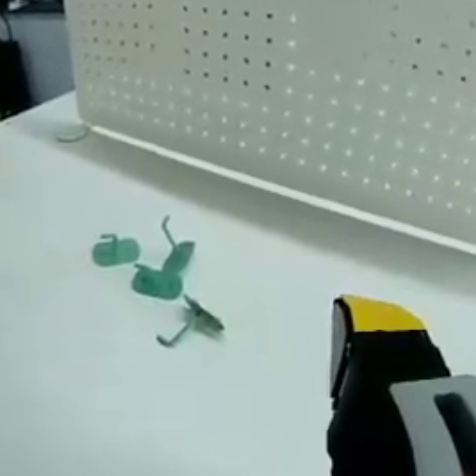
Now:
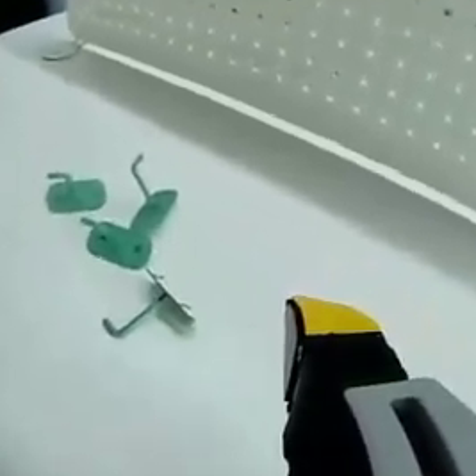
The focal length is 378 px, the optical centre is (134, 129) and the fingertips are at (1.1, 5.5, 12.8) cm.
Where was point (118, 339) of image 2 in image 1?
[170, 348]
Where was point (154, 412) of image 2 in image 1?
[205, 395]
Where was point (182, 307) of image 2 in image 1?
[216, 318]
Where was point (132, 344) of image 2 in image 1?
[180, 351]
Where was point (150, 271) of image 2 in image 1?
[187, 298]
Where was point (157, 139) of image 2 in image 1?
[173, 206]
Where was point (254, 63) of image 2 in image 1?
[242, 128]
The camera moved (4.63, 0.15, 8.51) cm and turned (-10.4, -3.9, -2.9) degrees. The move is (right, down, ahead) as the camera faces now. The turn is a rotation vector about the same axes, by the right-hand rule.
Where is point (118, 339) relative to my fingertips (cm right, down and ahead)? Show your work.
Match in image 1: (170, 348)
Lens distortion: too large to triangulate
Depth by eye ≈ 18.9 cm
Right of the camera ≈ -0.9 cm
Down from the camera ≈ 11.8 cm
Offset = (right, down, depth) - fingertips = (-0.9, 11.8, 18.9) - (1.1, 5.5, 12.8) = (-2.0, 6.3, 6.1) cm
Between the fingers? no
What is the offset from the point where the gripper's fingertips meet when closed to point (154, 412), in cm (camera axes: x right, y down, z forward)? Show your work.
Match in image 1: (205, 395)
Lens distortion: noticeable, but triangulation still works here
With the camera's turn undone = (205, 395) rotated by (10.4, 3.9, 2.9) degrees = (213, 309)
Parallax in y = 309 - 412 = -103 px
Pixels from centre = 309 - 129 = 180 px
Depth = (focal length × move down - pixels from centre × move ahead) / parallax = (378 × 0.15 - 180 × 8.51) / (-103) = (56.7 - 1531.8) / (-103) = -1475.1 / (-103) = 14.3 cm
Right of the camera ≈ 1.0 cm
Down from the camera ≈ 13.6 cm
Offset = (right, down, depth) - fingertips = (1.0, 13.6, 14.3) - (1.1, 5.5, 12.8) = (-0.1, 8.1, 1.5) cm
Between the fingers? no
